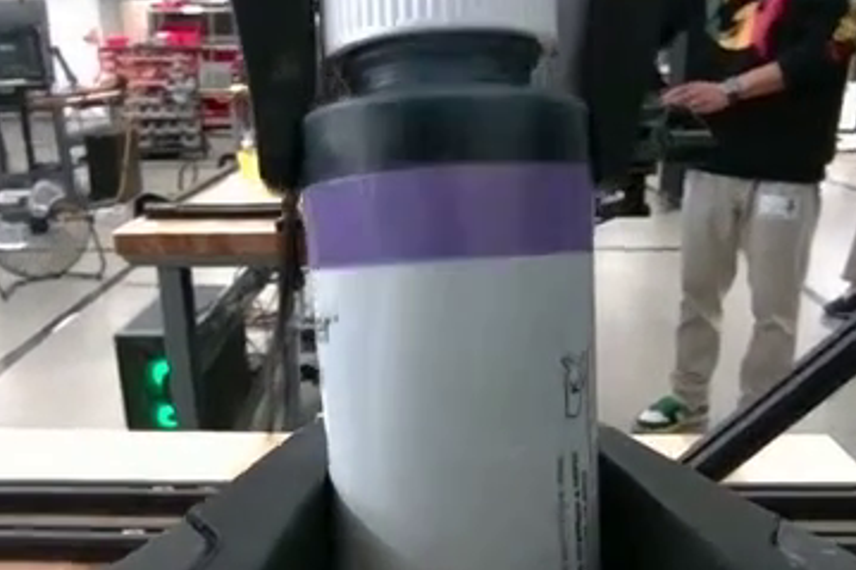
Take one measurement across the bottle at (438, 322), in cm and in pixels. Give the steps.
Real size ≈ 2.9 cm
Endpoints: (315, 325), (592, 320)
Apparent size = √((592 - 315)² + (325 - 320)²) = 277 px
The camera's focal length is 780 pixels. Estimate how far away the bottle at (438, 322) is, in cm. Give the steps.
Distance from the camera = focal length × real size / apparent size = 780 × 2.9 / 277 = 8.2 cm
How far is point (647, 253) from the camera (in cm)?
441.7
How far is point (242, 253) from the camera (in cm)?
157.9
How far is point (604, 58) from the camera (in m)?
0.086
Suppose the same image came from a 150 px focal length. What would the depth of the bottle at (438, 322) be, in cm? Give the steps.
Distance from the camera = focal length × real size / apparent size = 150 × 2.9 / 277 = 1.6 cm
